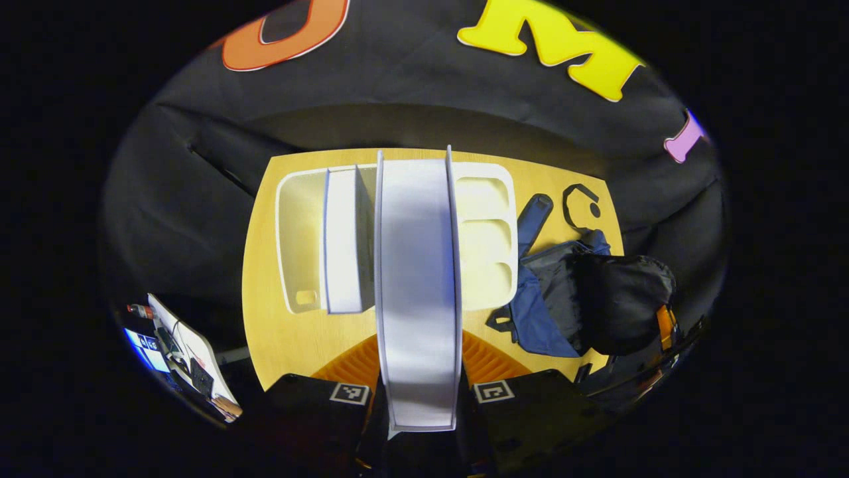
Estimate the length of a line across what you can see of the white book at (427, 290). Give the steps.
True size ≈ 3.9 cm
Edge pixels: (374, 292), (459, 290)
Size in pixels = √((459 - 374)² + (292 - 290)²) = 85 px
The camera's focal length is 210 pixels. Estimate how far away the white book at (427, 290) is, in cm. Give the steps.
Distance from the camera = focal length × true size / size in pixels = 210 × 3.9 / 85 = 9.6 cm
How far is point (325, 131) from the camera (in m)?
0.368
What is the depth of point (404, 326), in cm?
9.0
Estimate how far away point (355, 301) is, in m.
0.156
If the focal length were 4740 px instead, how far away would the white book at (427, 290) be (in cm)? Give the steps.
Distance from the camera = focal length × true size / size in pixels = 4740 × 3.9 / 85 = 217.5 cm
